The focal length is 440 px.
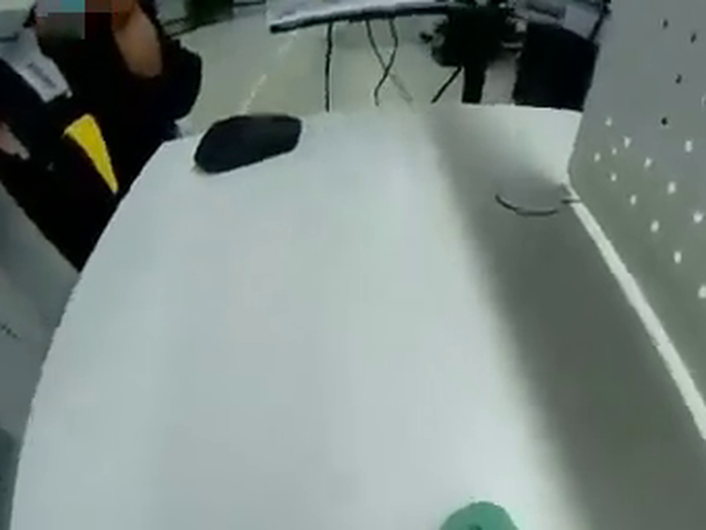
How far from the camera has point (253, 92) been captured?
2974 millimetres

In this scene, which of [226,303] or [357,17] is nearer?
[226,303]

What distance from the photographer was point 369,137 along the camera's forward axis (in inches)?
15.62

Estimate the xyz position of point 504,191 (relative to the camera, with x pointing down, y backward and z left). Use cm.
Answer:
(-5.7, -30.9, -10.8)

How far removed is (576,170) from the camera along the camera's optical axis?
0.28 metres

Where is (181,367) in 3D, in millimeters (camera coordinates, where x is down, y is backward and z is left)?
(49, -220, 95)

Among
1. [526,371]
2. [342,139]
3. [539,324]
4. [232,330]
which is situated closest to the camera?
[526,371]

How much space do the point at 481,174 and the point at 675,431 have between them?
0.785 ft

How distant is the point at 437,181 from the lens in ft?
1.07

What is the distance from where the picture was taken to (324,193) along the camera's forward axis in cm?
32.8

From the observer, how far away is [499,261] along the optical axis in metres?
0.25

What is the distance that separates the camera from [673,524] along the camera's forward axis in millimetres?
120

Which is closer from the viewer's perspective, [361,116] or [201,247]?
[201,247]

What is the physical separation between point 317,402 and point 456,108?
1.200 ft

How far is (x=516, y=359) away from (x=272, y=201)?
21.3 centimetres

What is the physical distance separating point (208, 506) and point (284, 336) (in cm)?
9.5

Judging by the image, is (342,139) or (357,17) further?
(357,17)

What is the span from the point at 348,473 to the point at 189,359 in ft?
0.36

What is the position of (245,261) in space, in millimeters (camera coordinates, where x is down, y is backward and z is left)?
(-4, -277, 70)

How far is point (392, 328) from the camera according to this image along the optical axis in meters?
0.22

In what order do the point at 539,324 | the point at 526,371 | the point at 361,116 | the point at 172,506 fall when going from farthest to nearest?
1. the point at 361,116
2. the point at 539,324
3. the point at 526,371
4. the point at 172,506

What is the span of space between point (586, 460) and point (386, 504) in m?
0.09

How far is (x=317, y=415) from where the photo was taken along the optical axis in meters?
0.19
